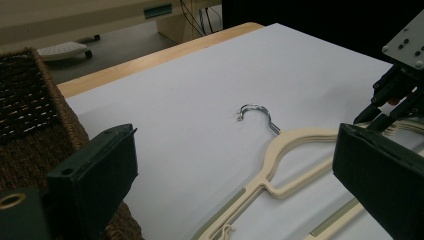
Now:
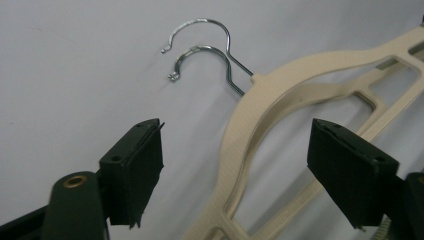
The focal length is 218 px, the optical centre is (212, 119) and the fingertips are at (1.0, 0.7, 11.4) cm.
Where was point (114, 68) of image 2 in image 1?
[208, 111]
